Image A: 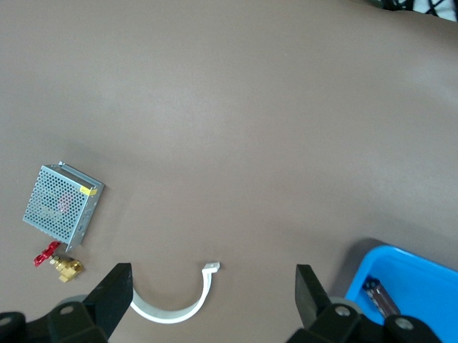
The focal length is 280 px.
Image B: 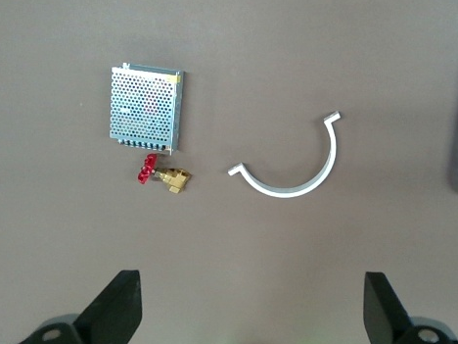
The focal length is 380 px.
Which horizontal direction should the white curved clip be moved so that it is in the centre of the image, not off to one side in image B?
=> left
